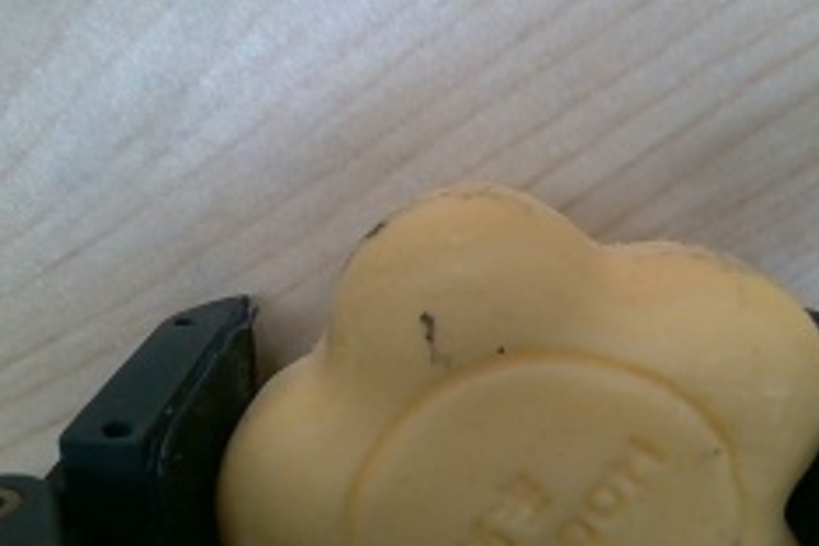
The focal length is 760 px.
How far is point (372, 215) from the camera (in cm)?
10.0
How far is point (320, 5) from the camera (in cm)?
9.4
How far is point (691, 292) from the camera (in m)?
0.067
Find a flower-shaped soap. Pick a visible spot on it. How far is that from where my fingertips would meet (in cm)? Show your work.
Where the fingertips would meet: at (488, 353), depth ≈ 11.2 cm
Flower-shaped soap: at (516, 467), depth ≈ 6.3 cm
Forward = object depth - fingertip depth = 6.3 - 11.2 = -4.9 cm
Right of the fingertips ≈ -0.2 cm
Down from the fingertips ≈ 0.9 cm
Total distance = √(forward² + right² + down²) = √((-4.9)² + (-0.2)² + 0.9²) = 5.0 cm
